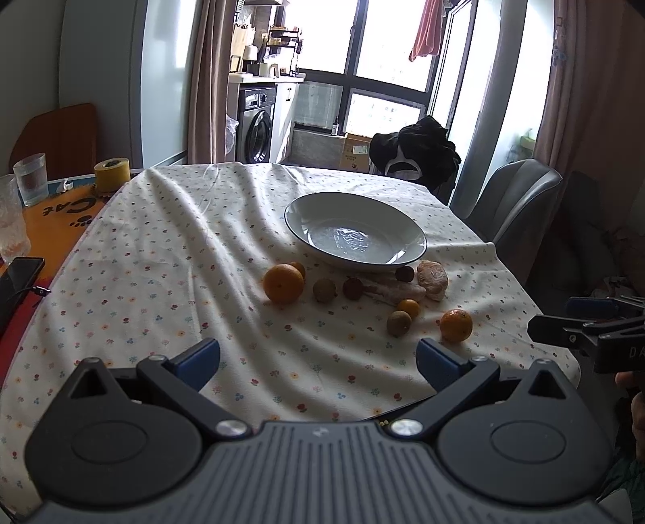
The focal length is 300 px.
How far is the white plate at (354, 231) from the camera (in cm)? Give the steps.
Actual size: about 20.5 cm
Edges: (284, 215), (426, 248)
Apparent size = sqrt((426 - 284)^2 + (248 - 215)^2) = 146 px
Distance from the camera = focal length * actual size / apparent size = 300 * 20.5 / 146 = 42.1 cm
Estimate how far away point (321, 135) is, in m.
2.781
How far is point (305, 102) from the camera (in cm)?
279.2
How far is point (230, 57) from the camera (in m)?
1.126
